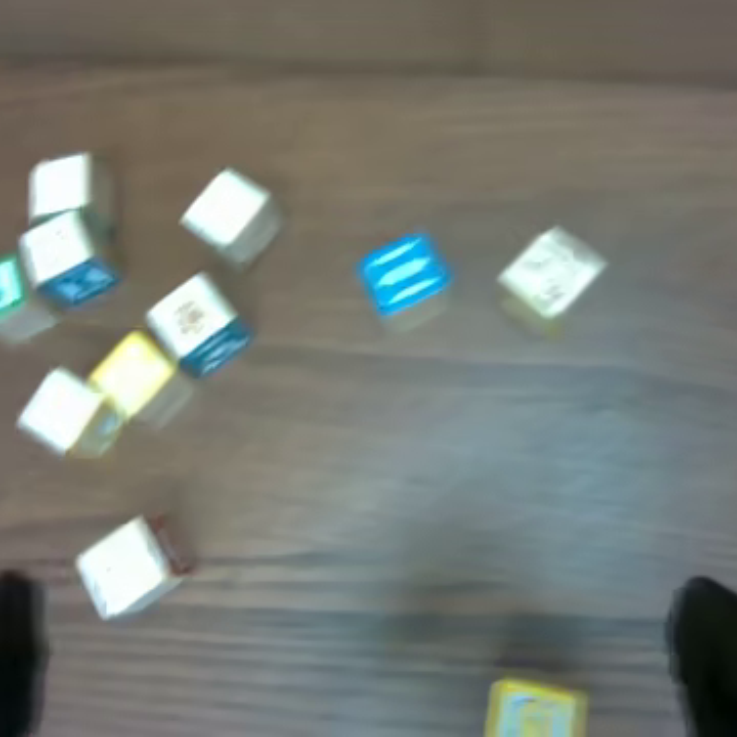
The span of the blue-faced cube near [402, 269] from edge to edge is 36 millimeters.
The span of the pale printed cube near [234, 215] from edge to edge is 39 millimeters.
